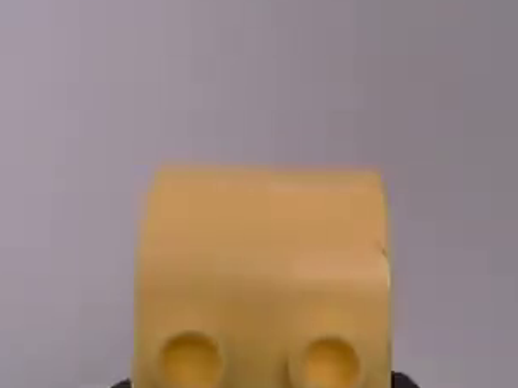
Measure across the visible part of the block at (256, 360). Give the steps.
True span ≈ 3.2 cm
Edge pixels: (134, 357), (390, 364)
Span in pixels = √((390 − 134)² + (364 − 357)²) = 256 px
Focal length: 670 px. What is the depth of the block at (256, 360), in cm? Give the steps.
Distance = focal length × true span / span in pixels = 670 × 3.2 / 256 = 8.4 cm
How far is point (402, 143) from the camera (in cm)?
26.4
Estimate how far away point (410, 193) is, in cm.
25.6
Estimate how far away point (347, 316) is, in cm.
8.3
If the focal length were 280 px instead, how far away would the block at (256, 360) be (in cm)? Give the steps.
Distance = focal length × true span / span in pixels = 280 × 3.2 / 256 = 3.5 cm
